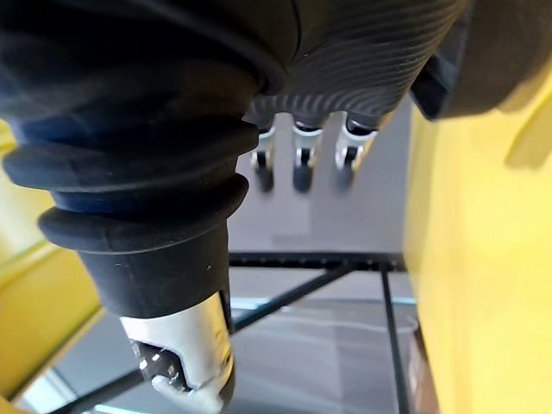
Which has more distance from the camera: point (194, 279) or point (226, 358)?

Point (226, 358).

For this image, determine the depth of point (279, 109). A rough figure will do.

11 cm.

Please report the distance between the lens and point (204, 301). A rough figure will do.

9 cm.

What's the camera's distance to point (121, 295)? A rough figure will do.

8 cm.

Next: point (195, 297) or point (401, 33), which is closer to the camera?

Point (401, 33).

So how far is point (279, 109) from point (226, 358)? A rough figure will do.

11 cm.

Q: distance between point (204, 301) and point (121, 295)? A rough figure will do.

3 cm.

how far apart point (195, 297) and point (194, 279)
A rough figure will do.

1 cm.

